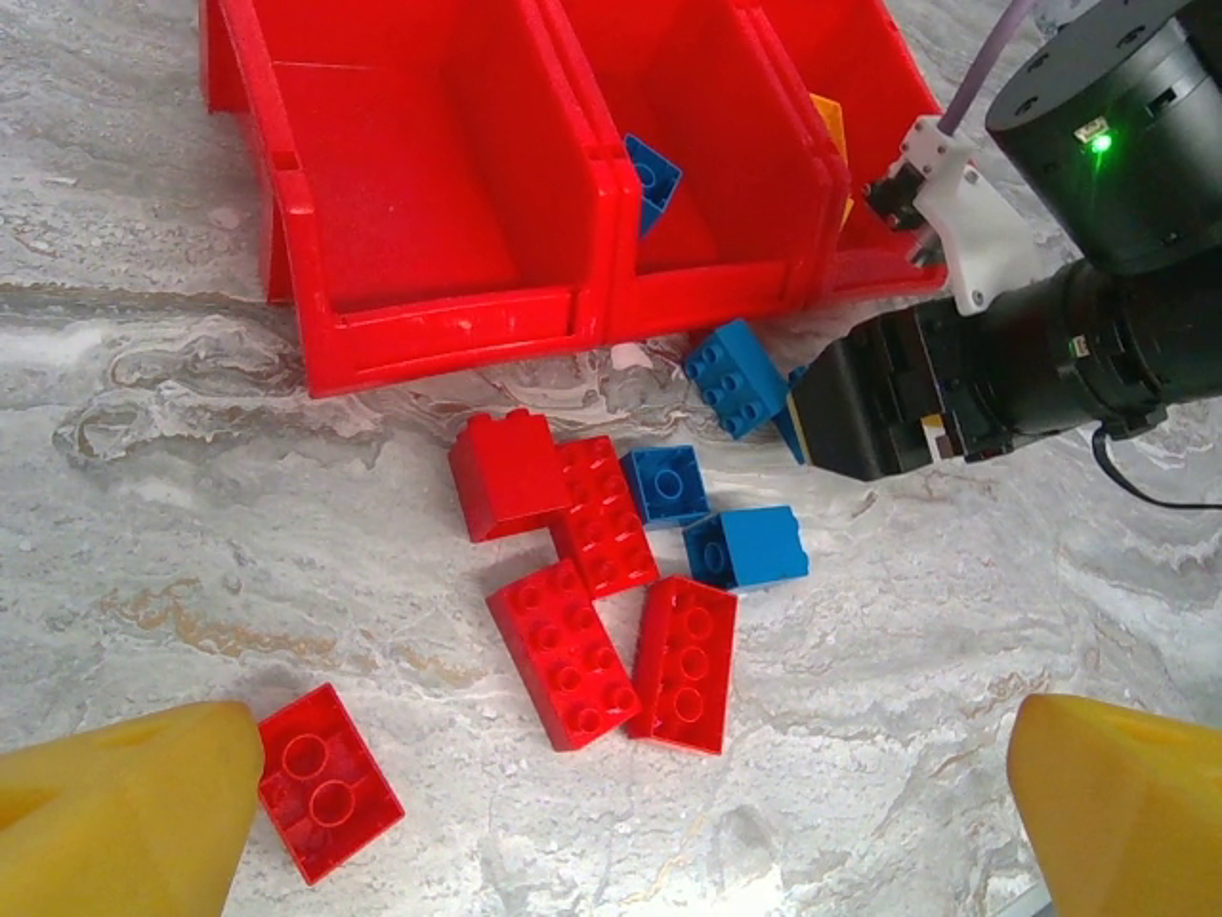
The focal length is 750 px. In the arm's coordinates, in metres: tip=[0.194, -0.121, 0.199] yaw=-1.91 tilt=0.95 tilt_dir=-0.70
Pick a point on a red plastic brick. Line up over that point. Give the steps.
Red plastic brick: pixel (325, 791)
Where the gripper would land: (381, 771)
Gap right in the picture ~ -0.019 m
Gap up in the picture ~ -0.007 m
Picture right, in the arm's axes = (cos(yaw), sin(yaw)) = (cos(-1.91), sin(-1.91)) = (-0.333, -0.943)
Picture up, in the arm's axes = (-sin(yaw), cos(yaw)) = (0.943, -0.333)
Move = gap right * picture right + gap up * picture up = -0.019 * (-0.333, -0.943) + (-0.007) * (0.943, -0.333) = (0.000, 0.020) m
Goal = tip + move = (0.194, -0.121) + (0.000, 0.020) = (0.194, -0.101) m
Distance to move = sqrt(0.000**2 + 0.020**2) = 0.02000 m
Lined up to begin with (within 0.02 m)? 0.02000 >= 0.02, so no
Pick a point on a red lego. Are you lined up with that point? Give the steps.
Red lego: pixel (684, 644)
Where the gripper would land: (381, 771)
Gap right in the picture ~ 0.106 m
Gap up in the picture ~ 0.047 m
Picture right, in the arm's axes = (cos(yaw), sin(yaw)) = (cos(-1.91), sin(-1.91)) = (-0.333, -0.943)
Picture up, in the arm's axes = (-sin(yaw), cos(yaw)) = (0.943, -0.333)
Move = gap right * picture right + gap up * picture up = 0.106 * (-0.333, -0.943) + 0.047 * (0.943, -0.333) = (0.009, -0.116) m
Goal = tip + move = (0.194, -0.121) + (0.009, -0.116) = (0.203, -0.237) m
Distance to move = sqrt(0.009**2 + (-0.116)**2) = 0.116 m
Lined up (within 0.02 m)? 0.116 >= 0.02, so no
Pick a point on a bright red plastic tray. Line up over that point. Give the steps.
Bright red plastic tray: pixel (451, 190)
Where the gripper would land: (381, 771)
Gap right in the picture ~ -0.001 m
Gap up in the picture ~ 0.248 m
Picture right, in the arm's axes = (cos(yaw), sin(yaw)) = (cos(-1.91), sin(-1.91)) = (-0.333, -0.943)
Picture up, in the arm's axes = (-sin(yaw), cos(yaw)) = (0.943, -0.333)
Move = gap right * picture right + gap up * picture up = -0.001 * (-0.333, -0.943) + 0.248 * (0.943, -0.333) = (0.234, -0.082) m
Goal = tip + move = (0.194, -0.121) + (0.234, -0.082) = (0.428, -0.203) m
Distance to move = sqrt(0.234**2 + (-0.082)**2) = 0.248 m
Lined up to begin with (within 0.02 m)? 0.248 >= 0.02, so no
